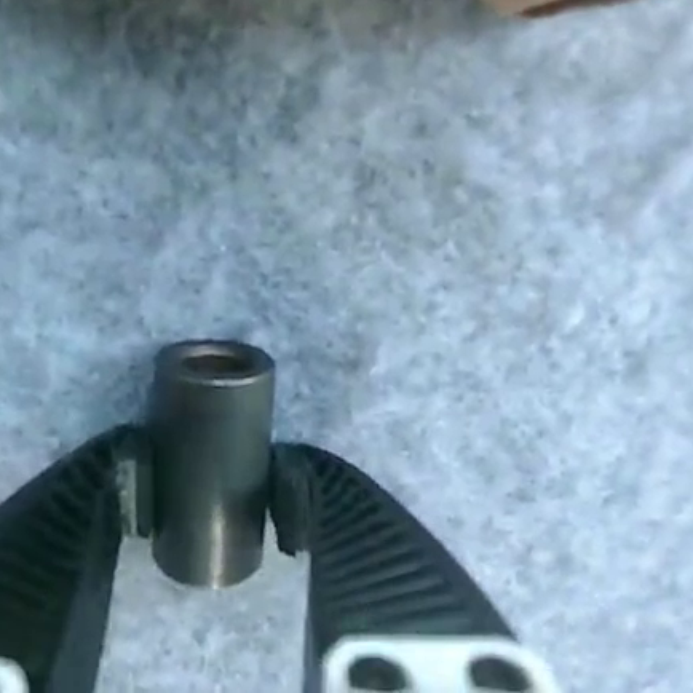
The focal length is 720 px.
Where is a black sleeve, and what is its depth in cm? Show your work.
Pixel: (211, 435)
Opposite edges: (200, 585), (213, 341)
Apparent span = √((213 - 200)² + (585 - 341)²) = 244 px
Real span ≈ 3.8 cm
Depth = focal length · real span / apparent span = 720 · 3.8 / 244 = 11.2 cm
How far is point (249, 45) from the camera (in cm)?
9.9
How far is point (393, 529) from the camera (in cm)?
9.7
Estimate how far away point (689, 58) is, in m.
0.104
